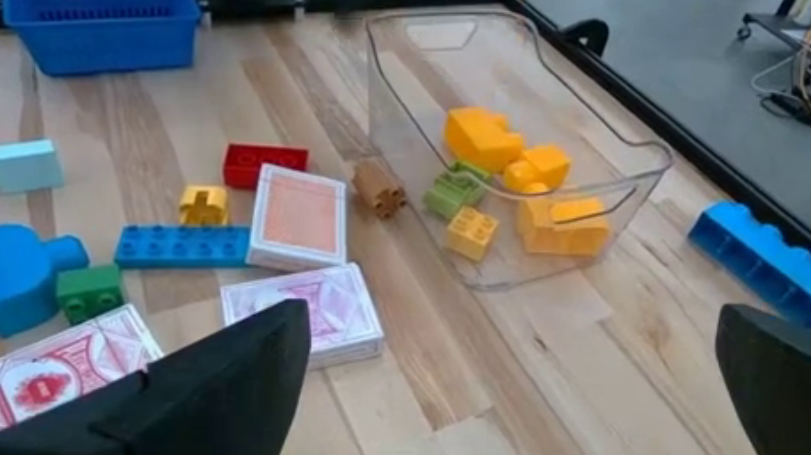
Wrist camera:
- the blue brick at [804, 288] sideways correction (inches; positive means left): -10.4
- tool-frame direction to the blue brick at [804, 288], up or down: down
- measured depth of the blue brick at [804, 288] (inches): 18.4
